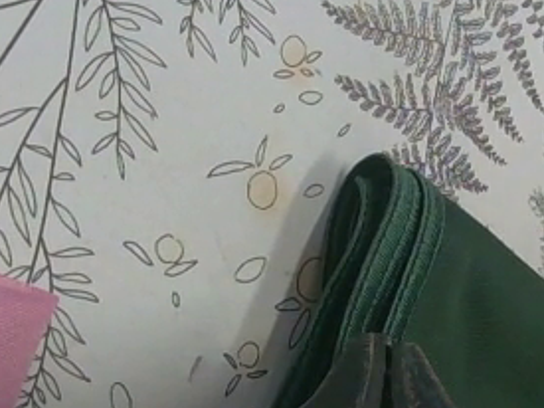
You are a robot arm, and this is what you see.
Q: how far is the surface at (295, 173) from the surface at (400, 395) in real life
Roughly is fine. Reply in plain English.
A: I'd say 78 mm.
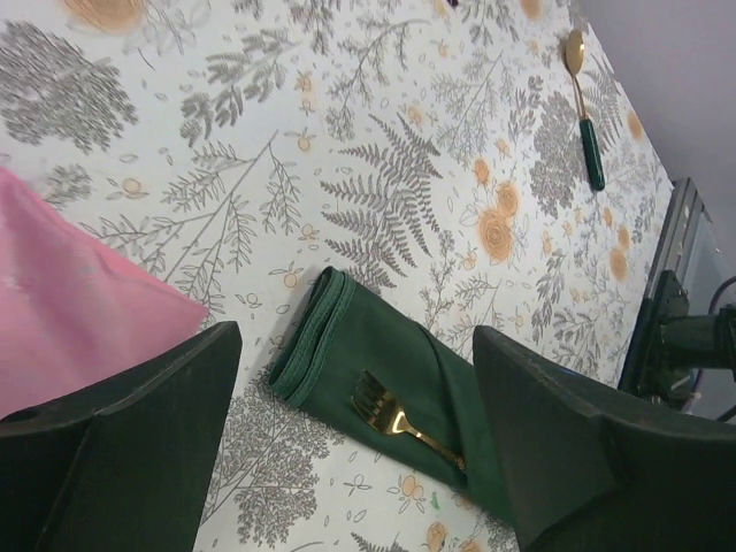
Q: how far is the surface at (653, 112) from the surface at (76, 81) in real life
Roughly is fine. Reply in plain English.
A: I'd say 693 mm.
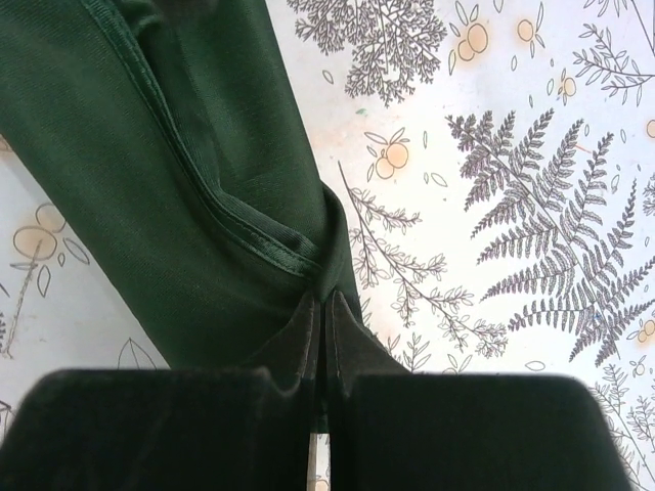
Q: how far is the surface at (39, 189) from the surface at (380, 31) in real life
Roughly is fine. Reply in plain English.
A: I'd say 134 mm.
